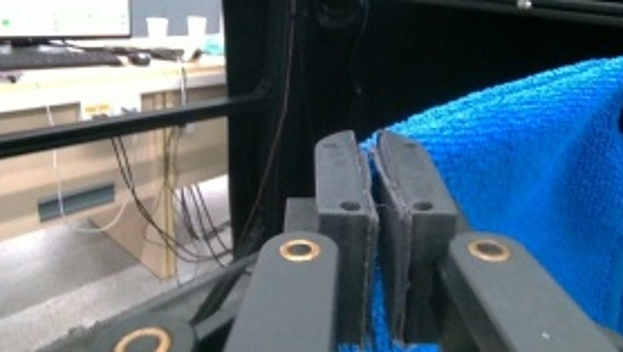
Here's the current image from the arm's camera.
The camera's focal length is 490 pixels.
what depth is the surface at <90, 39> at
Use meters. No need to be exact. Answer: 1.57 m
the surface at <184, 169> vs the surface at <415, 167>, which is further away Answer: The surface at <184, 169>
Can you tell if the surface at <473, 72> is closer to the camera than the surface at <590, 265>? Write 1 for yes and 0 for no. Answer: 0
